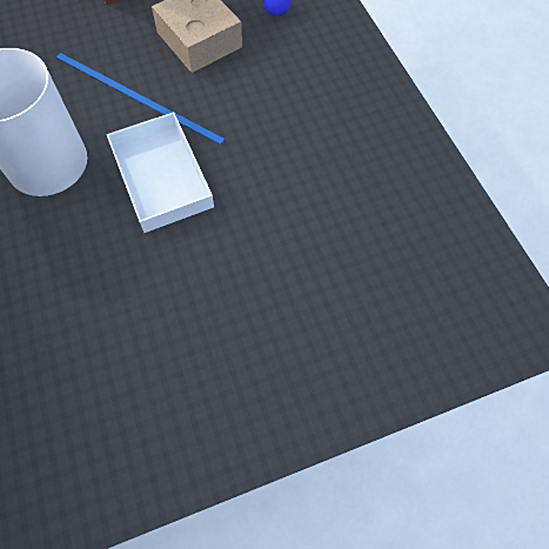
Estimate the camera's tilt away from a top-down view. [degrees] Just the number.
23
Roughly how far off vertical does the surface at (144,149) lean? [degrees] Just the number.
90
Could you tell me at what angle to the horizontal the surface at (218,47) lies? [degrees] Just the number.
90
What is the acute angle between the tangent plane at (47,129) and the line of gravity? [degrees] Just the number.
0
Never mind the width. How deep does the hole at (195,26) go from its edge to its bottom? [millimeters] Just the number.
4
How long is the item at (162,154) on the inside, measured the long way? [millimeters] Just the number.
138
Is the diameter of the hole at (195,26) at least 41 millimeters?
no
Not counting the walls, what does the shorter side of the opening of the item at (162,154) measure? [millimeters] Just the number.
89
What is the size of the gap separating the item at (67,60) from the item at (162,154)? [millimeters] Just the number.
5
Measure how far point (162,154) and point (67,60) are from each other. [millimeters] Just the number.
230
